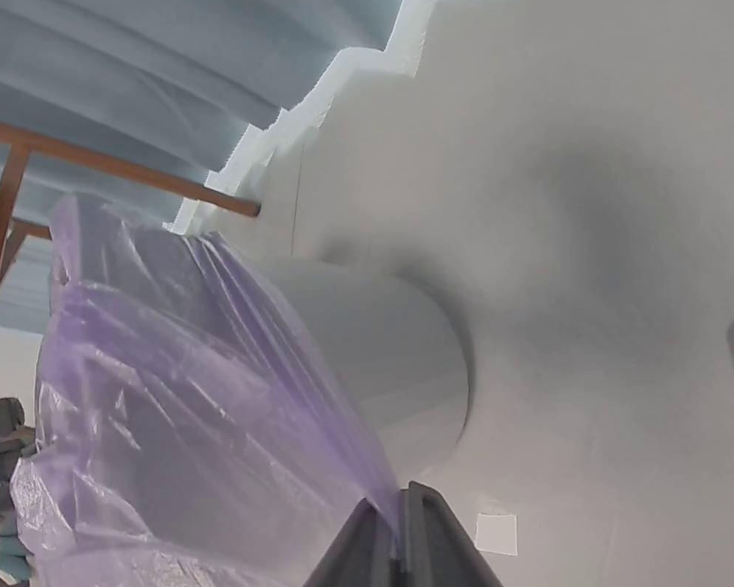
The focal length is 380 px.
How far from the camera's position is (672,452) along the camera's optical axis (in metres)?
0.17

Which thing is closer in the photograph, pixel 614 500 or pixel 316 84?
pixel 614 500

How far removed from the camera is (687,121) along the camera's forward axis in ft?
0.61

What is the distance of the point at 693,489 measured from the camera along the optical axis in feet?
0.49

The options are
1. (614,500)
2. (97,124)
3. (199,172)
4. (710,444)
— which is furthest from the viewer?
(199,172)

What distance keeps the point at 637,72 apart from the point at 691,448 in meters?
0.26

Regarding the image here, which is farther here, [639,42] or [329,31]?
[329,31]

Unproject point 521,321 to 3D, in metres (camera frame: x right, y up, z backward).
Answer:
(0.111, -0.020, -0.261)

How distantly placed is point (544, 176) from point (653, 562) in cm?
27.3

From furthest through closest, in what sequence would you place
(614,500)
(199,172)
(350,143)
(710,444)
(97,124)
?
(199,172), (97,124), (350,143), (614,500), (710,444)

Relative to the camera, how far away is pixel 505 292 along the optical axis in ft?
0.91

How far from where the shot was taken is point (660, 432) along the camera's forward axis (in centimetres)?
17.3

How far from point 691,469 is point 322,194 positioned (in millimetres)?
475

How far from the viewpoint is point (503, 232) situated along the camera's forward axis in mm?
286

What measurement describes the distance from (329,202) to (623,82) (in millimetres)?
349

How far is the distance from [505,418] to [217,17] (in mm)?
582

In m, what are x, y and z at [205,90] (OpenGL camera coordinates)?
(-0.251, 0.308, -0.526)

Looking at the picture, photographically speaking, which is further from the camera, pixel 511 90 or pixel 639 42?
pixel 511 90

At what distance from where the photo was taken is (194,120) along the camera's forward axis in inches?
25.69

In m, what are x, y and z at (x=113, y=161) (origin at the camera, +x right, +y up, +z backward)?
(-0.362, 0.185, -0.478)

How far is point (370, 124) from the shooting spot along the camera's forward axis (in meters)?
0.45

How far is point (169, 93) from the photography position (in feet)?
1.94

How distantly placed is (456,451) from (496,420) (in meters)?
0.04
